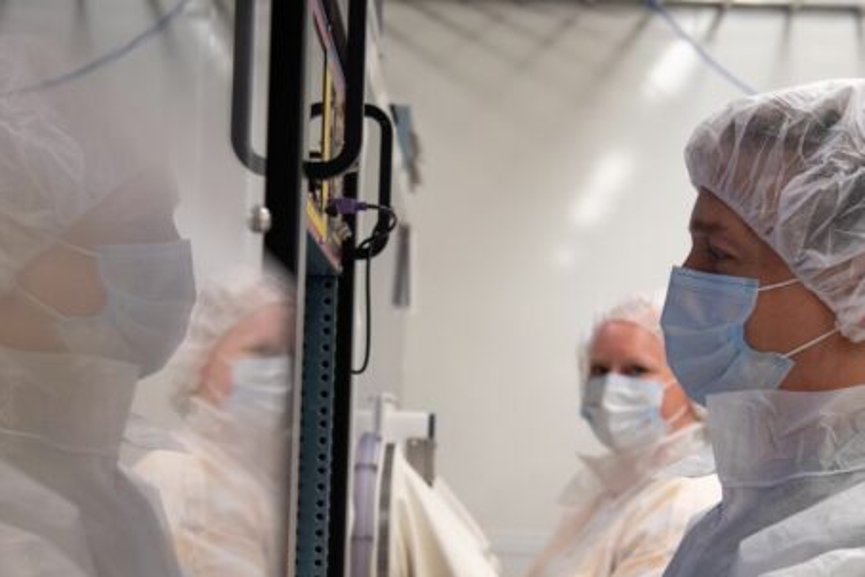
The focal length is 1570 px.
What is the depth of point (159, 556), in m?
0.985
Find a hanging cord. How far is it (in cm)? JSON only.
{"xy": [367, 255], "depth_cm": 166.2}
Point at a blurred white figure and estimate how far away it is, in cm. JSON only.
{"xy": [617, 499], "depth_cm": 236.9}
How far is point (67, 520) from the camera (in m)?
0.890
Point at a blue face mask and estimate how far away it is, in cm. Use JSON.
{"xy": [720, 335], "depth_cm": 134.7}
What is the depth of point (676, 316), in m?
1.374
